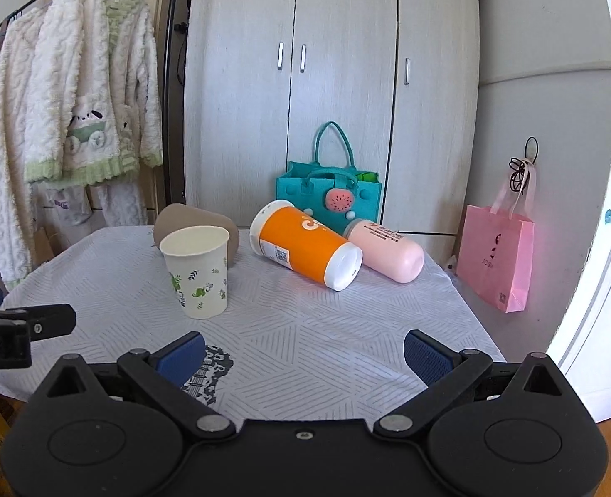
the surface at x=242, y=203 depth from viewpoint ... 1.04 m
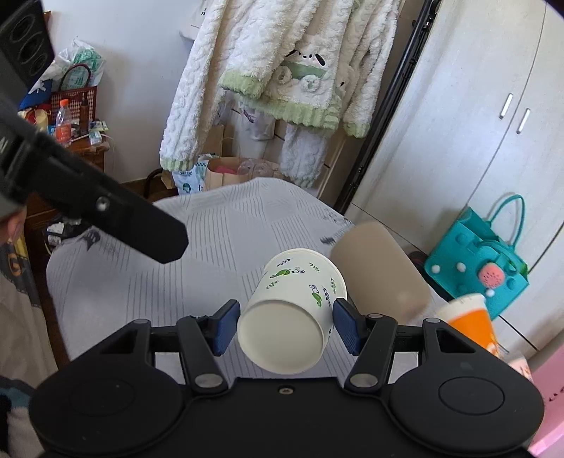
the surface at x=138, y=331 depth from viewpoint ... 0.08 m
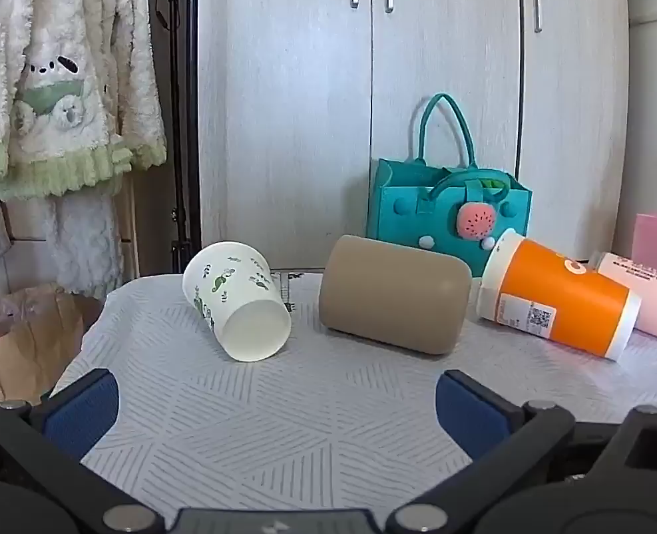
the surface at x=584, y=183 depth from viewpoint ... 1.11 m
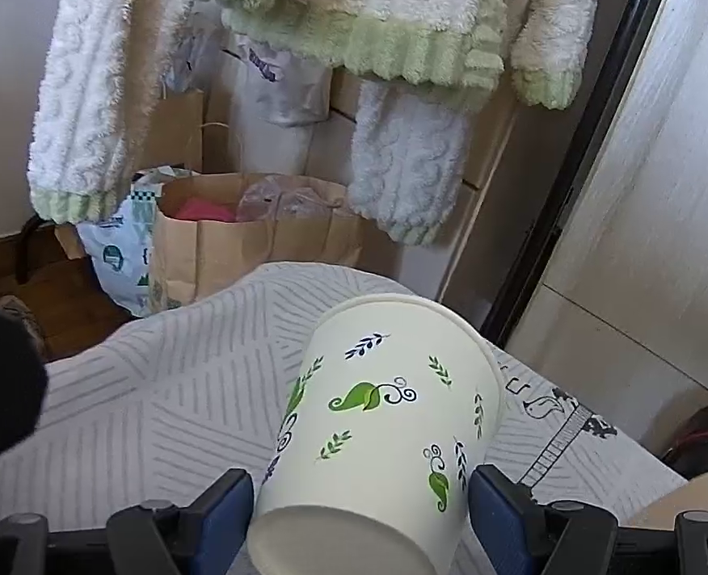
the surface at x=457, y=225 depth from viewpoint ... 1.00 m
